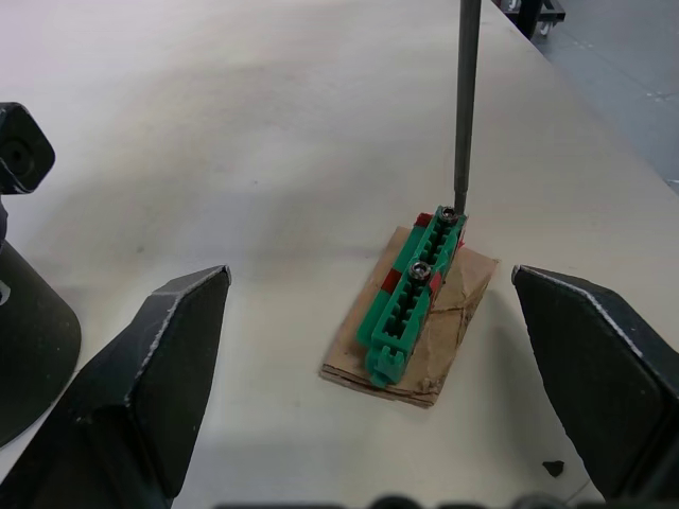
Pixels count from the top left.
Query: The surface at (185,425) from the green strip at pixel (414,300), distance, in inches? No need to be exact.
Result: around 2 in
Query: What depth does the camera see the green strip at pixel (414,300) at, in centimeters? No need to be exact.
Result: around 10 cm
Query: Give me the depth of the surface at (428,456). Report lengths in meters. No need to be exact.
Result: around 0.09 m
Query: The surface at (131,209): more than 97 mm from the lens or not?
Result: yep
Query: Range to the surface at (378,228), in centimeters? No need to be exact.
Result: around 13 cm
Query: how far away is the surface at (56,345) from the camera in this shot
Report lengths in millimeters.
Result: around 98 mm
